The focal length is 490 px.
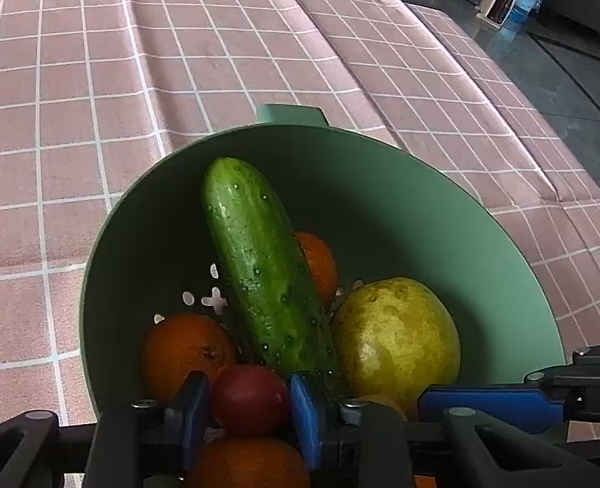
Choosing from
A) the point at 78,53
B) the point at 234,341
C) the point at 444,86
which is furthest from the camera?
the point at 444,86

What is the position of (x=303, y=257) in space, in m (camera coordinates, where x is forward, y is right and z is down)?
(0.188, 0.001, 0.005)

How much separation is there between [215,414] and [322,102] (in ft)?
0.899

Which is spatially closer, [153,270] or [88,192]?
[153,270]

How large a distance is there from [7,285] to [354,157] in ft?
0.589

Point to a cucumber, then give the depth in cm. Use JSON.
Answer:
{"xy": [260, 262], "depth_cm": 17.8}

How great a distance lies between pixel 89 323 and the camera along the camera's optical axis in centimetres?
13.3

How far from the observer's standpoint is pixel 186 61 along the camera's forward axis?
13.81 inches

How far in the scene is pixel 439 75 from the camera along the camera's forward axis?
46.8 cm

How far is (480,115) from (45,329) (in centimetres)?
42.2

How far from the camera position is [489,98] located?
1.581 ft

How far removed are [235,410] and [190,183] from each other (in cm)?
9.0

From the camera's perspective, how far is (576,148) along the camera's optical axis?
4.744 ft

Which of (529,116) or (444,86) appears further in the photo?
(529,116)

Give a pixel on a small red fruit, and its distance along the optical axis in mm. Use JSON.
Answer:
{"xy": [249, 399], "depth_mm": 157}

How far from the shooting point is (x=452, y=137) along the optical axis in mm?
403

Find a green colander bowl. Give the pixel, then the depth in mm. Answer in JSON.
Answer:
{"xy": [474, 222], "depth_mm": 224}

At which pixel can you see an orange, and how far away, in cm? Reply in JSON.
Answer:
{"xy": [249, 474], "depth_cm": 14.7}

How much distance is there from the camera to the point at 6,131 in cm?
25.9

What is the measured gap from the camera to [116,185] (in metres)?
0.260

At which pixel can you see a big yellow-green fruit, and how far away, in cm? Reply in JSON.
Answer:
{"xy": [398, 340], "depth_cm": 19.1}

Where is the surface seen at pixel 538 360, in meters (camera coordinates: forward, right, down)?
(0.194, 0.108, 0.050)
